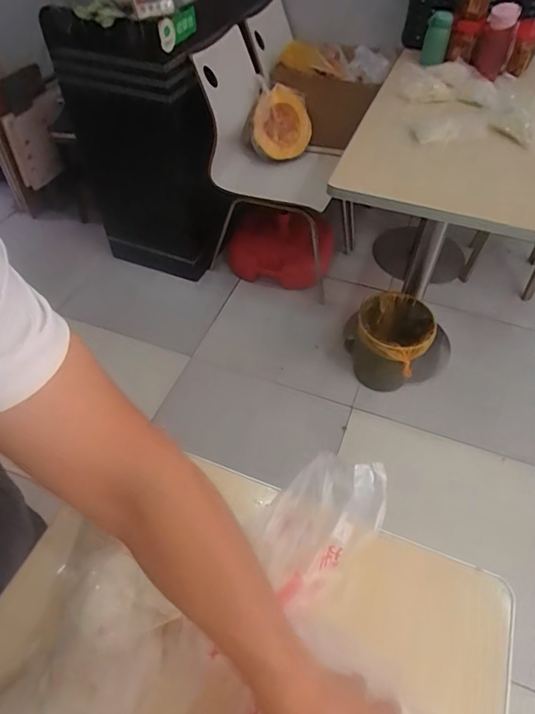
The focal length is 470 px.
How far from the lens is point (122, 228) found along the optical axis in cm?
187.6

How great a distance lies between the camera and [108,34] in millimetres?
1304

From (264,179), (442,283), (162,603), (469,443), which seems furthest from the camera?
(442,283)

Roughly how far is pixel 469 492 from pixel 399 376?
1.390 feet

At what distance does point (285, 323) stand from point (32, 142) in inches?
48.68

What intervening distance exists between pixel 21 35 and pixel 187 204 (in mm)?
910

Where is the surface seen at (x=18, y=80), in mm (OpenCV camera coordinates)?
(-950, -1054, 1782)

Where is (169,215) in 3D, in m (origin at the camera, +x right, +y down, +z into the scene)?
(-0.364, -0.521, 1.727)

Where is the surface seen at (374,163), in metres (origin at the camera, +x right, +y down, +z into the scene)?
(0.363, -0.655, 1.581)

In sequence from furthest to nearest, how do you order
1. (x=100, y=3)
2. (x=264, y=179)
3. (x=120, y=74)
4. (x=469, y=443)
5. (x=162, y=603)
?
(x=264, y=179), (x=469, y=443), (x=120, y=74), (x=100, y=3), (x=162, y=603)

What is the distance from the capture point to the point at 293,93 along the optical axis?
1639mm

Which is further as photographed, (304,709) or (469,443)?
(469,443)

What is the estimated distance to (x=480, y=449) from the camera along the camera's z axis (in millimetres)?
1469

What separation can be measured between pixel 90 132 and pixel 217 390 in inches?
38.38

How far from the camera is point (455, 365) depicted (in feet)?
5.656

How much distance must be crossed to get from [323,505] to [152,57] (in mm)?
1327

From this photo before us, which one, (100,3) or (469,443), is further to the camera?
(469,443)

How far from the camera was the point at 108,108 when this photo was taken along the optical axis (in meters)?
1.457

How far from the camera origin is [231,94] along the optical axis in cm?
158.5

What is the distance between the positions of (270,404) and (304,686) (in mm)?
1305

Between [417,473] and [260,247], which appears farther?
[260,247]

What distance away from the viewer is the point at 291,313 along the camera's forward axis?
1.848 meters

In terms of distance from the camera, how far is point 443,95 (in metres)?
1.333
